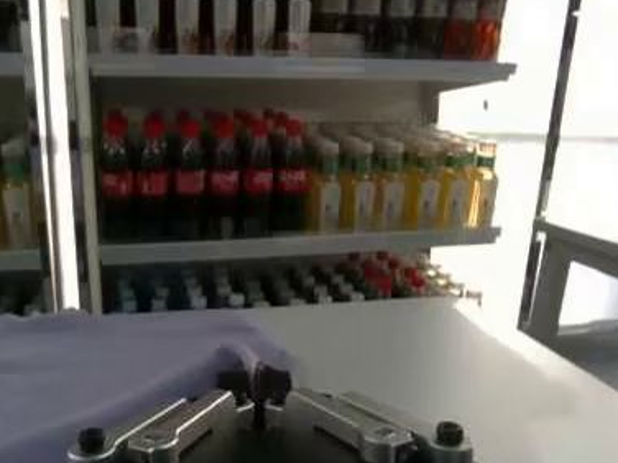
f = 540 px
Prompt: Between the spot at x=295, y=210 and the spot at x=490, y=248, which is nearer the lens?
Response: The spot at x=295, y=210.

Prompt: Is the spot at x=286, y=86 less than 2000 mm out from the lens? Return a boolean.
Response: True

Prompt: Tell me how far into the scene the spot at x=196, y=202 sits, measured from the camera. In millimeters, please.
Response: 1076 mm.

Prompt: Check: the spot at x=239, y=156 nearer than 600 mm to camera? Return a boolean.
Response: False

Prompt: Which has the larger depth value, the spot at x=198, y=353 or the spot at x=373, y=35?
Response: The spot at x=373, y=35.

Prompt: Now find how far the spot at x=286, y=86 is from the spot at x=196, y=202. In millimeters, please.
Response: 507 mm.

